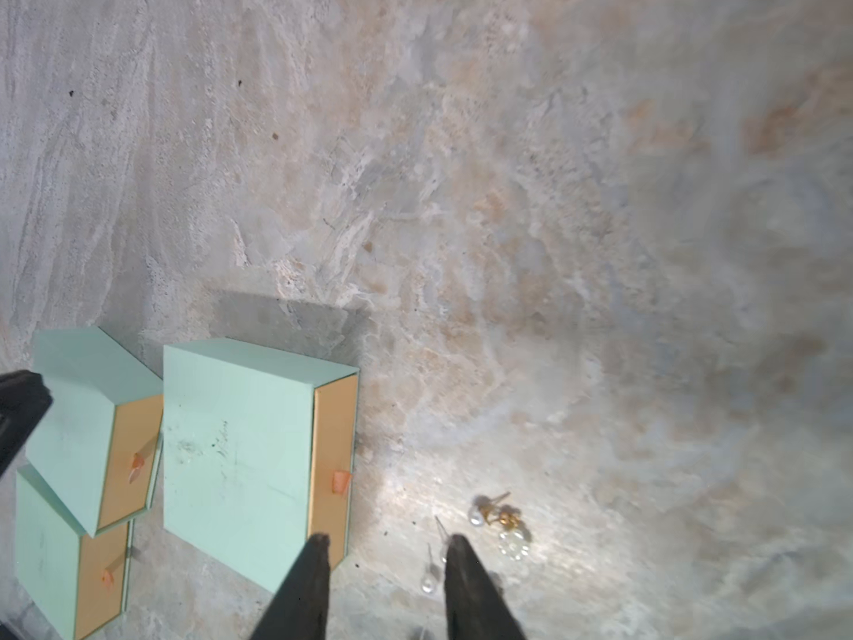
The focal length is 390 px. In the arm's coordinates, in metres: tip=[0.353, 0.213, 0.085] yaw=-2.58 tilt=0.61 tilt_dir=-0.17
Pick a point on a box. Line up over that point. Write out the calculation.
Box: pixel (258, 405)
Where the gripper would land: (475, 456)
Gap right in the picture ≈ -0.084 m
Gap up in the picture ≈ 0.017 m
Picture right, in the arm's axes = (cos(yaw), sin(yaw)) = (cos(-2.58), sin(-2.58)) = (-0.846, -0.533)
Picture up, in the arm's axes = (-sin(yaw), cos(yaw)) = (0.533, -0.846)
Move = gap right * picture right + gap up * picture up = -0.084 * (-0.846, -0.533) + 0.017 * (0.533, -0.846) = (0.080, 0.030) m
New position = tip + move = (0.353, 0.213) + (0.080, 0.030) = (0.433, 0.243) m
Distance to move = sqrt(0.080^2 + 0.030^2) = 0.085 m
Lined up before moving (within 0.02 m)? 0.085 >= 0.02, so no
